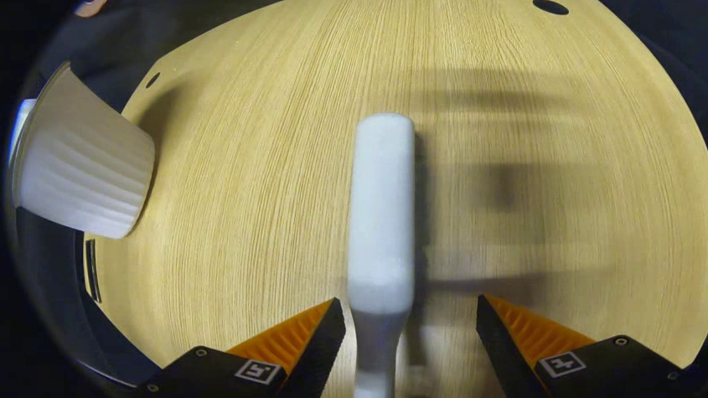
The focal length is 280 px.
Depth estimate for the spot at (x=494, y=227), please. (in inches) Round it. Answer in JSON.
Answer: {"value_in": 6}
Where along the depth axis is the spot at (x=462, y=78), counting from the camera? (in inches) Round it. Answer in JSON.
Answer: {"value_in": 8}
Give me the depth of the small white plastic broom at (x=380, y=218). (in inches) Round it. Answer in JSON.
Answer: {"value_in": 5}
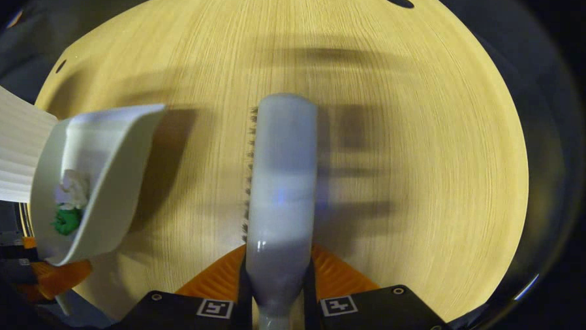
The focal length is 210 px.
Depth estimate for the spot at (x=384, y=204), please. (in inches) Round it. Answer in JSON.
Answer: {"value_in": 6}
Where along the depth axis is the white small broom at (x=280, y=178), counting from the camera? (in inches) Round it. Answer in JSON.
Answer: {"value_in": 4}
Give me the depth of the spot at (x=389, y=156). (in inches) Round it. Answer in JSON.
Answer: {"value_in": 6}
